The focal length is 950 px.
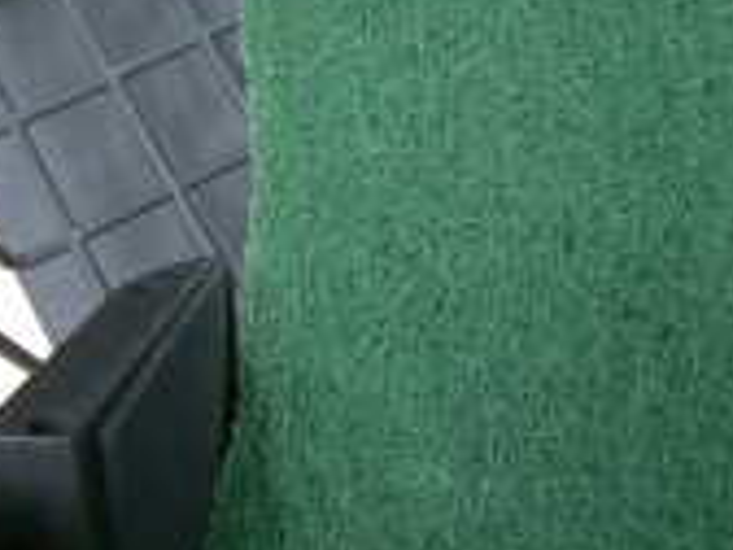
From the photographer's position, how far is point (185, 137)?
20.9 cm

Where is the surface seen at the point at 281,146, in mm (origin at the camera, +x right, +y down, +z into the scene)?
(-8, -12, 92)

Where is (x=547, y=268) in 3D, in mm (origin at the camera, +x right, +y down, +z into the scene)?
(16, -1, 82)

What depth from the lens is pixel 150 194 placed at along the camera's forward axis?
203 mm

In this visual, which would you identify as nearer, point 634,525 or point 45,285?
point 634,525

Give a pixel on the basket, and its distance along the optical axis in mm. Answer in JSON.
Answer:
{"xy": [50, 6], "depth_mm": 222}

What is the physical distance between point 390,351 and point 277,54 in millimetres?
31

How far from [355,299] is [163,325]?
0.017m

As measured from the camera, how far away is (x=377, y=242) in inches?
3.37

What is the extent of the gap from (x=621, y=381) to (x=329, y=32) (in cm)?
4.2

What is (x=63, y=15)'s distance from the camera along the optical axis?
0.724 feet

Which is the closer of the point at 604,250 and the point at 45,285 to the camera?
the point at 604,250

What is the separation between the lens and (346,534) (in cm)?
8.2

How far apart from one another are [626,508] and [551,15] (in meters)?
0.044

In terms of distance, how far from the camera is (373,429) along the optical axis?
0.273 feet

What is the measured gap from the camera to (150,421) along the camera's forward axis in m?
0.076

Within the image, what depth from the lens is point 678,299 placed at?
0.080 m
